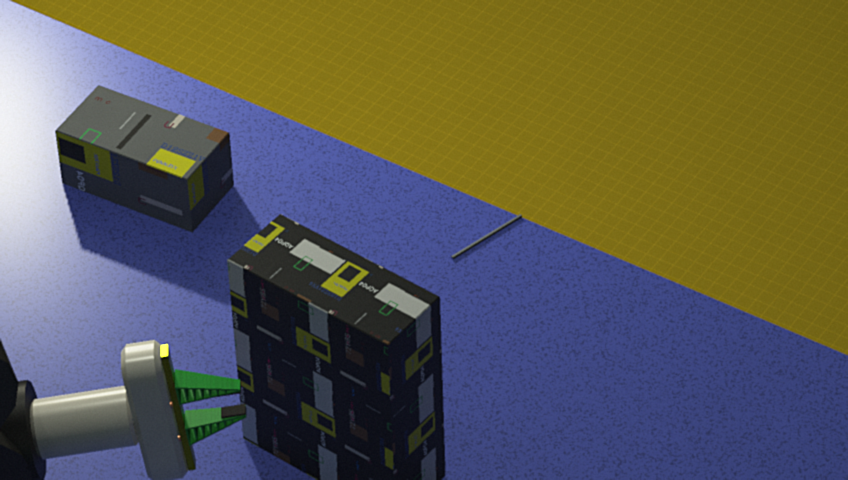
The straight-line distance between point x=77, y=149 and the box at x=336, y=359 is forty-six centimetres.
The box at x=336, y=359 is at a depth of two hundred sixty-four centimetres.
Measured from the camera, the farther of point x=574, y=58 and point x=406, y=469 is point x=574, y=58.
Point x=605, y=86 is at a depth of four hundred thirty-seven centimetres.
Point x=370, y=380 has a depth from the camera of two hundred sixty-two centimetres.
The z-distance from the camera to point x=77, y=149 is two hundred ninety-nine centimetres.
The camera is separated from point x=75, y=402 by two hundred sixty-two centimetres.
